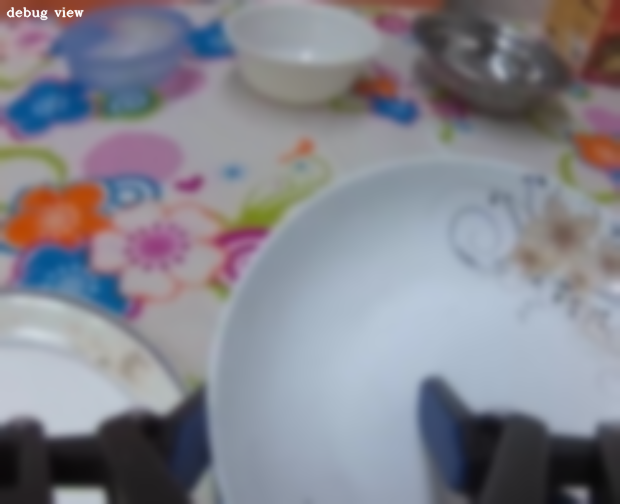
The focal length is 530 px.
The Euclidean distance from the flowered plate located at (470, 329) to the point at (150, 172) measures 21.8 cm.
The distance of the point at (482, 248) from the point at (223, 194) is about 17.1 cm.
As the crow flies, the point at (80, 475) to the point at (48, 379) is 12.6 cm.
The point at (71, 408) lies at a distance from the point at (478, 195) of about 17.6 cm.
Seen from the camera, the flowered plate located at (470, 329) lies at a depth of 17.1 cm.
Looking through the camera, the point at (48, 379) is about 19.6 cm away.
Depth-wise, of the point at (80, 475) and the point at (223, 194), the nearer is the point at (80, 475).
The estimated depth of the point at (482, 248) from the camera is 17.9 cm.
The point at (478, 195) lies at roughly 17.9 cm from the camera.
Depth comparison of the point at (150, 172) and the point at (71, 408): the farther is the point at (150, 172).
